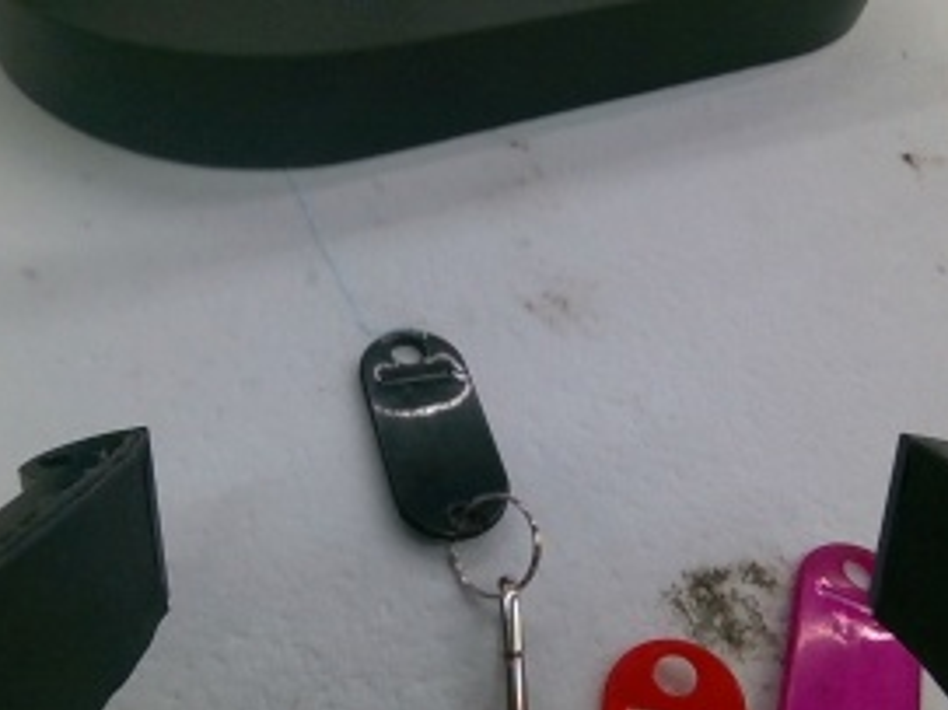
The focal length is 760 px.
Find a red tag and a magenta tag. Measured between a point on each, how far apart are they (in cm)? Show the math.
Red tag: pixel (673, 697), depth: about 12.0 cm
Magenta tag: pixel (851, 690), depth: about 12.3 cm
Gap in the image plane: about 3.0 cm
Depth gap = 12.3 - 12.0 = 0.3 cm
Distance = sqrt(gap in the image plane^2 + depth gap^2) = sqrt(3.0^2 + 0.3^2) = 3.0 cm
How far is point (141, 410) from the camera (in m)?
0.144
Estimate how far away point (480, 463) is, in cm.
14.0
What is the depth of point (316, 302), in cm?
16.3
